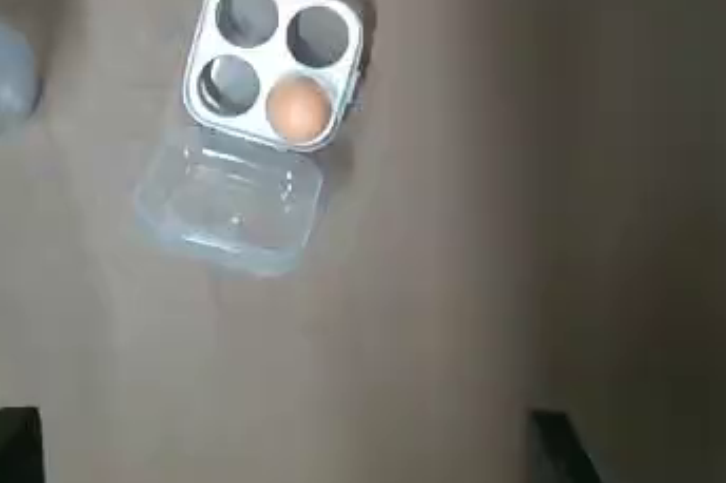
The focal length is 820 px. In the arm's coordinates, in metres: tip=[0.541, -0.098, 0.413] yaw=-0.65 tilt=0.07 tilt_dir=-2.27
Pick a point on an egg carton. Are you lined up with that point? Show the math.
Egg carton: pixel (266, 30)
Spot straight below the gripper: (331, 119)
Error right in the picture ≈ -0.042 m
Error up in the picture ≈ 0.056 m
Picture right, in the arm's axes = (cos(yaw), sin(yaw)) = (cos(-0.65), sin(-0.65)) = (0.796, -0.605)
Picture up, in the arm's axes = (-sin(yaw), cos(yaw)) = (0.605, 0.796)
Move = error right · picture right + error up · picture up = -0.042 · (0.796, -0.605) + 0.056 · (0.605, 0.796) = (0.000, 0.070) m
Goal = tip + move = (0.541, -0.098) + (0.000, 0.070) = (0.541, -0.028) m
Length of the move = √(0.000² + 0.070²) = 0.070 m
Lined up (within 0.02 m)? 0.070 ≥ 0.02, so no
